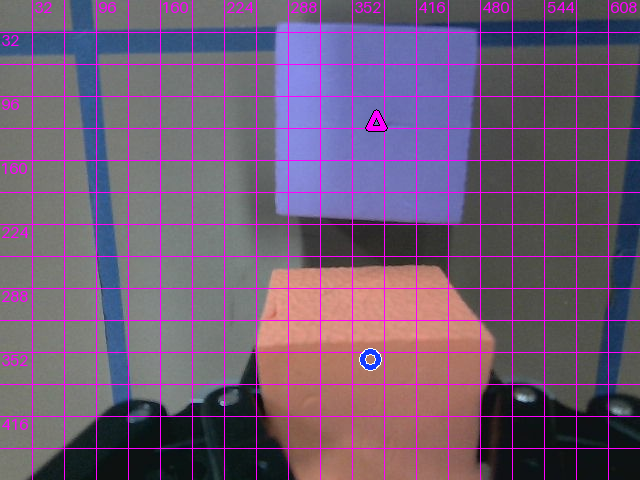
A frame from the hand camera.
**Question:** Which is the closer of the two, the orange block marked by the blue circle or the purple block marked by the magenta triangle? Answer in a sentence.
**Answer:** The orange block is closer to the camera.

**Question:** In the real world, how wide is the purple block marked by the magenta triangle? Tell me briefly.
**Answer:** Around 6.1 cm across.

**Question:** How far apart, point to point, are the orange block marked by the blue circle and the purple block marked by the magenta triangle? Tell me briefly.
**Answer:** About 7.3 cm.

